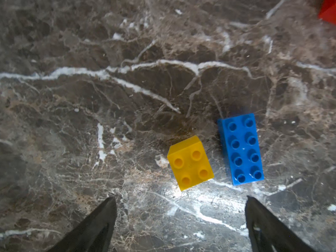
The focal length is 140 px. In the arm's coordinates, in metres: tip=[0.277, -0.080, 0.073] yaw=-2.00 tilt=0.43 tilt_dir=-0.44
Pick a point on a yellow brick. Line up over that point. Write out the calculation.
Yellow brick: at (190, 166)
Where the gripper would land: (180, 187)
Error right in the picture ~ 0.008 m
Error up in the picture ~ 0.018 m
Picture right, in the arm's axes = (cos(yaw), sin(yaw)) = (cos(-2.00), sin(-2.00)) = (-0.416, -0.909)
Picture up, in the arm's axes = (-sin(yaw), cos(yaw)) = (0.909, -0.416)
Move = error right * picture right + error up * picture up = 0.008 * (-0.416, -0.909) + 0.018 * (0.909, -0.416) = (0.013, -0.015) m
Target = tip + move = (0.277, -0.080) + (0.013, -0.015) = (0.290, -0.095) m
Length of the move = sqrt(0.013**2 + (-0.015)**2) = 0.01985 m
Lined up to begin with (within 0.02 m)? 0.01985 < 0.02, so yes
